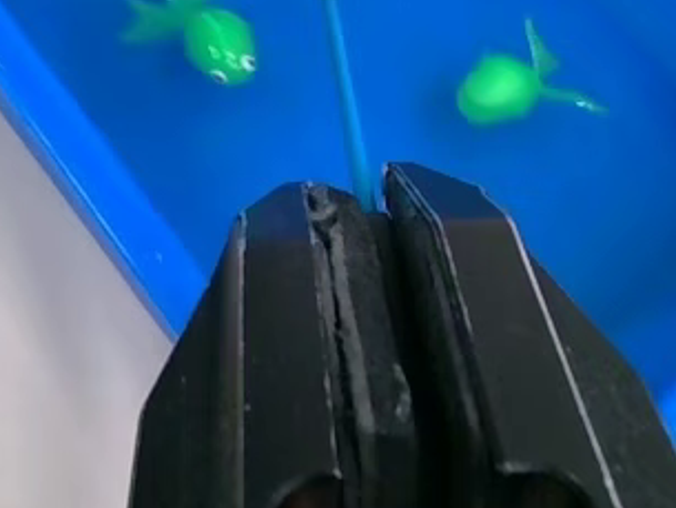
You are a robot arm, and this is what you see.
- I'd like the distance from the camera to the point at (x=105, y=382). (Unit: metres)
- roughly 0.239 m
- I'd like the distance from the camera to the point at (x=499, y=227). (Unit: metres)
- roughly 0.073 m
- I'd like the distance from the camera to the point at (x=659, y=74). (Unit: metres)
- roughly 0.276 m
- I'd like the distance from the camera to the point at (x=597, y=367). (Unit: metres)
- roughly 0.064 m
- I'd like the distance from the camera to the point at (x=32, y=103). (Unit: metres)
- roughly 0.171 m
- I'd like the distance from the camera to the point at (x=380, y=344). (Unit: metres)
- roughly 0.068 m
